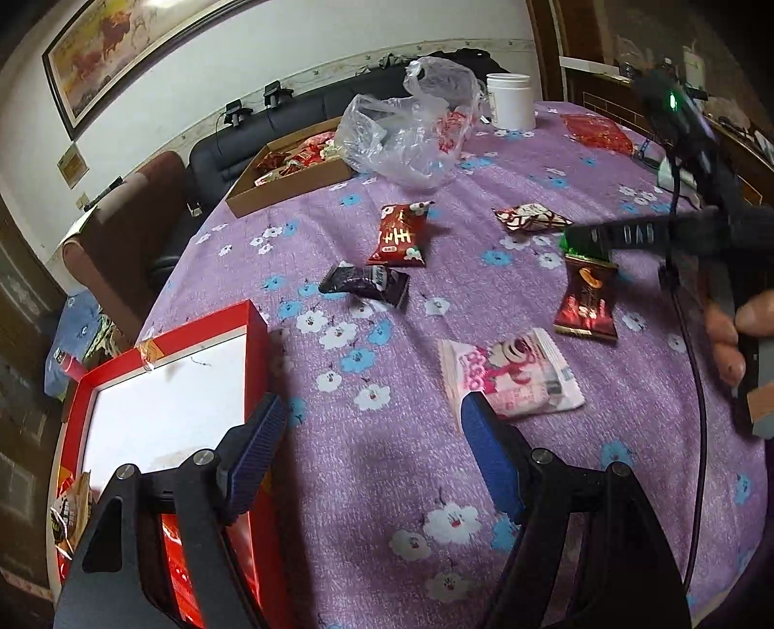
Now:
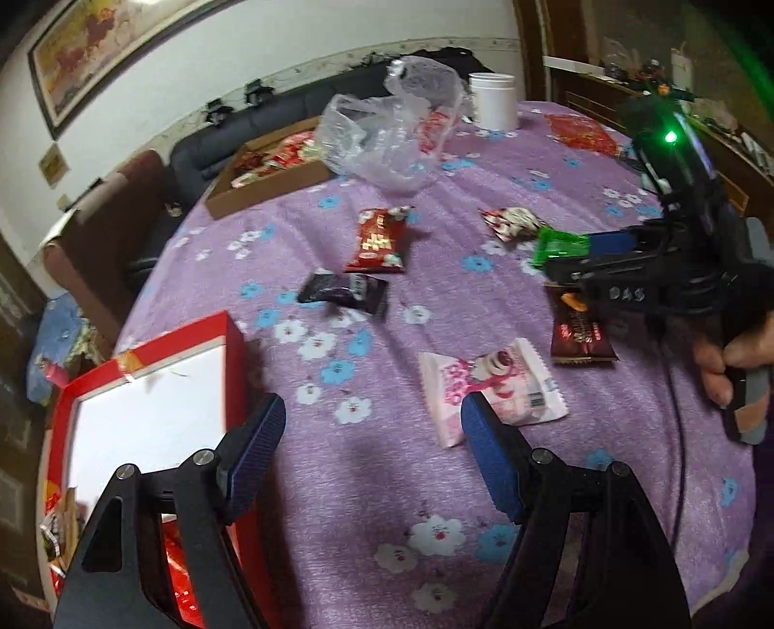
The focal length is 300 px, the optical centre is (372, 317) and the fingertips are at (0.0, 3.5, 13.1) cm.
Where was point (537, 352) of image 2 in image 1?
[554, 342]
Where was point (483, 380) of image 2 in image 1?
[501, 367]
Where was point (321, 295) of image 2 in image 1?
[343, 286]
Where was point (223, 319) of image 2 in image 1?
[245, 310]
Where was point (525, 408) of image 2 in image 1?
[542, 395]
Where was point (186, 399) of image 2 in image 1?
[206, 389]
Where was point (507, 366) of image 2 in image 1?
[525, 353]
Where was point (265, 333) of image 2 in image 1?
[287, 323]
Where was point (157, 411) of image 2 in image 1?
[177, 400]
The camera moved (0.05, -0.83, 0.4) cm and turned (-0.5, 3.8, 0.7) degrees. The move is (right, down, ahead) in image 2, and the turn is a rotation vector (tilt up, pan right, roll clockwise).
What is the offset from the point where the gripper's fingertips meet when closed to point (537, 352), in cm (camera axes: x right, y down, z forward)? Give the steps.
In image 1: (554, 342)
Lens distortion: noticeable, but triangulation still works here
Without the rotation = (554, 342) rotated by (0.5, -3.8, -0.7) degrees = (528, 336)
Disparity in y = 336 - 352 = -16 px
Pixels from centre = 336 - 317 = 19 px
Depth = (focal length * move down - pixels from centre * move ahead) / disparity = (300 * (-0.83) - 19 * 0.4) / (-16) = (-249 - 7.6) / (-16) = -256.6 / (-16) = 16.0 cm
Right of the camera ~ 9.9 cm
Down from the camera ~ 2.1 cm
Offset = (right, down, depth) - fingertips = (9.9, 2.1, 16.0) - (0.0, 3.5, 13.1) = (9.9, -1.4, 2.9) cm
Would the fingertips close on that exact spot? no
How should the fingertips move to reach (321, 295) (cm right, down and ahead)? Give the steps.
In image 1: (343, 286)
Lens distortion: small
Without the rotation = (343, 286) rotated by (0.5, -3.8, -0.7) degrees = (322, 284)
Disparity in y = 284 - 295 = -11 px
Pixels from centre = 284 - 317 = -33 px
Depth = (focal length * move down - pixels from centre * move ahead) / disparity = (300 * (-0.83) - (-33) * 0.4) / (-11) = (-249 - (-13.2)) / (-11) = -235.8 / (-11) = 21.4 cm
Right of the camera = (x - centre x) * depth / focal length = (321 - 372) * 21.4 / 300 = -3.6 cm
Down from the camera = (y - centre y) * depth / focal length = (295 - 317) * 21.4 / 300 = -1.6 cm
Offset = (right, down, depth) - fingertips = (-3.6, -1.6, 21.4) - (0.0, 3.5, 13.1) = (-3.6, -5.1, 8.3) cm
Would the fingertips close on that exact spot? no
